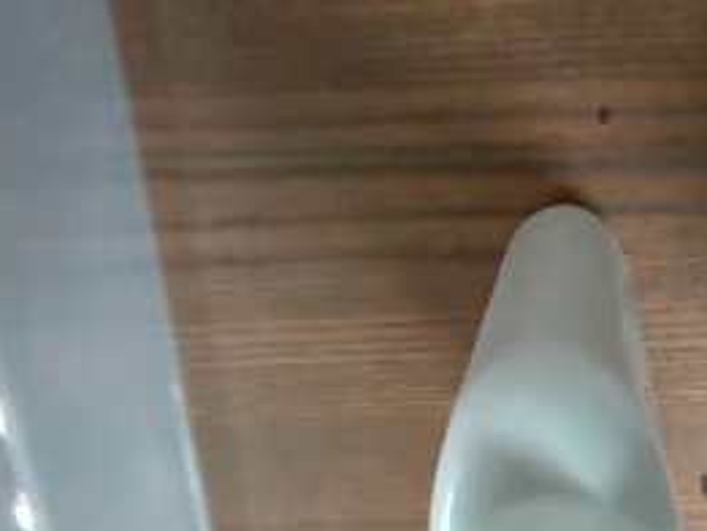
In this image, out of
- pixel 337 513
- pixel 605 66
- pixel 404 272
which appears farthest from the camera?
pixel 337 513

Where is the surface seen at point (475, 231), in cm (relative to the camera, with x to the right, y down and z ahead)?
(2.7, -0.7, 19.1)

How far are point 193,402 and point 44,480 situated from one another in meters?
0.05

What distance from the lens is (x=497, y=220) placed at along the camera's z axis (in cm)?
19.0

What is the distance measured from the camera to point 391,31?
0.605 feet

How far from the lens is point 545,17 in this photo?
176mm

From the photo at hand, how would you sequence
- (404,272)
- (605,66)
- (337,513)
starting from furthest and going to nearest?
(337,513)
(404,272)
(605,66)

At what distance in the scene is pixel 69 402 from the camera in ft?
0.75

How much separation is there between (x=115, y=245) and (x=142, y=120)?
0.03 m

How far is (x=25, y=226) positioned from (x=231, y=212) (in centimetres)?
4.8

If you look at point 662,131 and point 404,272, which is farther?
point 404,272

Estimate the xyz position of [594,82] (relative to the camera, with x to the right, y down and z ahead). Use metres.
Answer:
(0.049, -0.037, 0.177)

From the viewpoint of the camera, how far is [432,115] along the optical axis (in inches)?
7.36

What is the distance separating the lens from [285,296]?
0.21 m

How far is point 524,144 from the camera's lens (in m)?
0.18

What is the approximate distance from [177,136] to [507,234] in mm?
74

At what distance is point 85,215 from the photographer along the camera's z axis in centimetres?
21.3

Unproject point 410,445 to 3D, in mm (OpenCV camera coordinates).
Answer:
(14, 43, 210)

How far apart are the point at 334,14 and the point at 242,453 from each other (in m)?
0.11

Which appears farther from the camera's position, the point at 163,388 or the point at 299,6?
the point at 163,388

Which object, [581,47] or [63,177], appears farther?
[63,177]

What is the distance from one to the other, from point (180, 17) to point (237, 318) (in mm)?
65

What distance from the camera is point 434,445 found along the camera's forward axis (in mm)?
208
